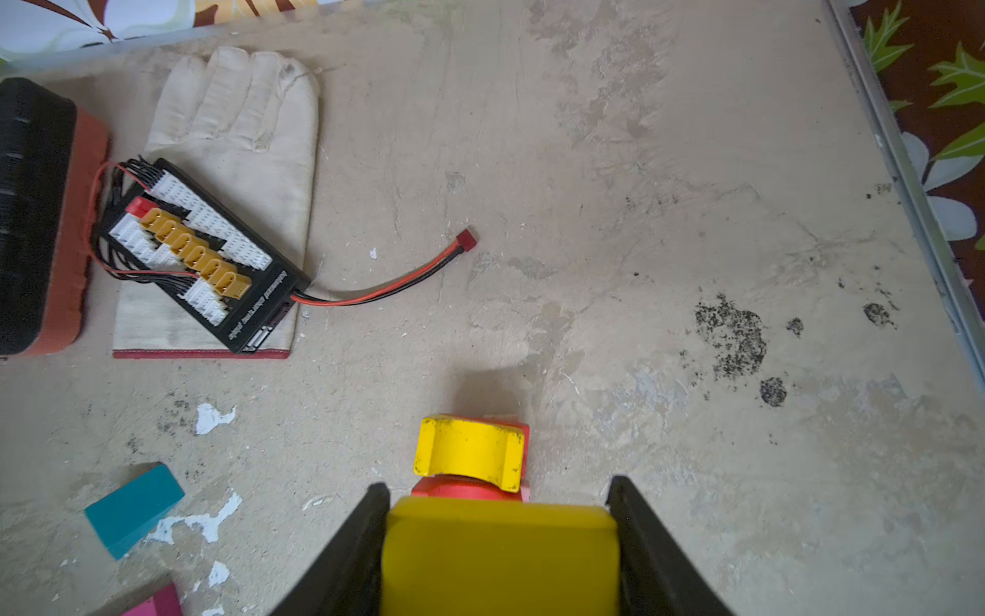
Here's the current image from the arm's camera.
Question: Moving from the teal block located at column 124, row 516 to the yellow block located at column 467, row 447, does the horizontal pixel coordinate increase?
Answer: yes

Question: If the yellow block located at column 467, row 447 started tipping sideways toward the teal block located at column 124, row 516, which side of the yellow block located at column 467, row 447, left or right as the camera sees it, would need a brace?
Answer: left

